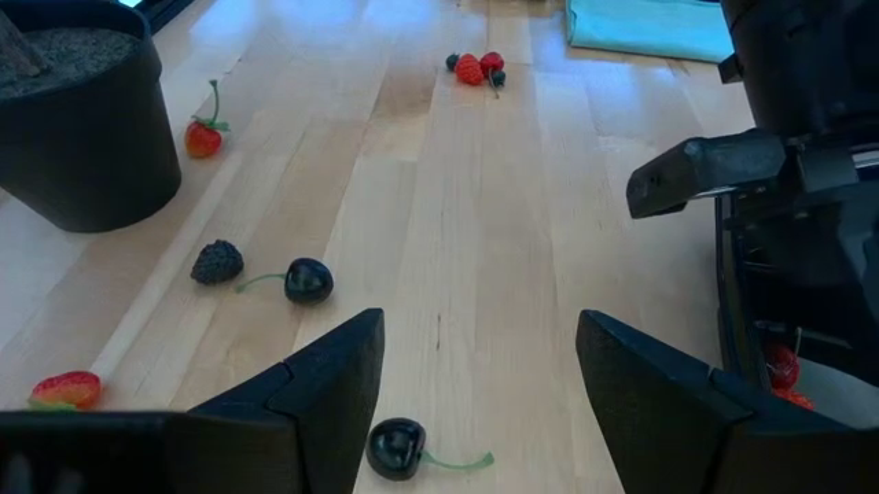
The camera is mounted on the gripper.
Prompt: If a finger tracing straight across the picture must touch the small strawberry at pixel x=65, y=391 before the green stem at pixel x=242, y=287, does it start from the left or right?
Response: Left

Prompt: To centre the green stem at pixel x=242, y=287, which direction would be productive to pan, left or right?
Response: Left

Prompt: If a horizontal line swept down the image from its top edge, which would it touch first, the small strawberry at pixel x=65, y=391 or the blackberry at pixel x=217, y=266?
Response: The blackberry

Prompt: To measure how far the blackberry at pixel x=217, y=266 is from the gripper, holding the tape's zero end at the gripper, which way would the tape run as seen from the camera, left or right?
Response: Left

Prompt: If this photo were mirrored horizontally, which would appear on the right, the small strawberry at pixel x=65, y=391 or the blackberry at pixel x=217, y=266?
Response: The small strawberry

